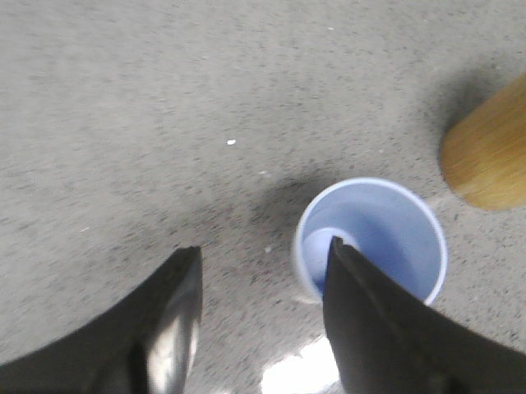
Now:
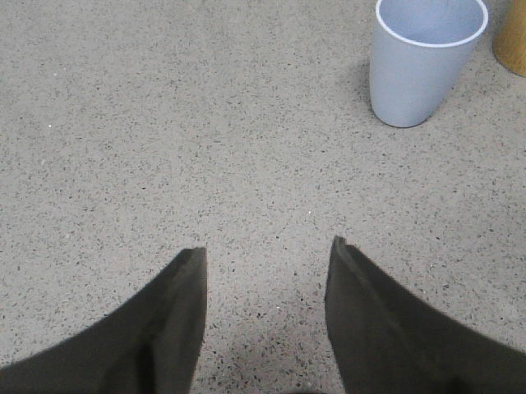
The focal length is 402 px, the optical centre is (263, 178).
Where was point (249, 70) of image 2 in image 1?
[133, 201]
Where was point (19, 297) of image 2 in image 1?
out of view
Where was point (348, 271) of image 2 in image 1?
on the gripper
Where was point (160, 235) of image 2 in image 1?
out of view
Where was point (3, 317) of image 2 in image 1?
out of view
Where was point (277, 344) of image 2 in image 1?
out of view
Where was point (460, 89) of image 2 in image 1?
hidden
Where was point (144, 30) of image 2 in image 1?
out of view
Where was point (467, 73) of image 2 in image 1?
hidden
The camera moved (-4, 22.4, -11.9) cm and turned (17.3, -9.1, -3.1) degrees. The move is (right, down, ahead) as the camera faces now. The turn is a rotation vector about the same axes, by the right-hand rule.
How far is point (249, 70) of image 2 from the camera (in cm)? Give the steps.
Match in image 1: (133, 201)
Lens distortion: small
With the camera's turn undone = (133, 201) rotated by (-17.3, 9.1, 3.1) degrees = (191, 320)
Parallax in y = 320 - 70 = 250 px
Pixels from centre = 320 - 178 = 142 px
Depth = (focal length · move down - pixels from centre · move ahead) / parallax = (402 · 22.4 - 142 · (-11.9)) / 250 = (9004.8 - (-1689.8)) / 250 = 10694.6 / 250 = 42.8 cm
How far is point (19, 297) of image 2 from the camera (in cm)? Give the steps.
Match in image 1: out of view, so can't triangulate
Depth ≈ 31.5 cm
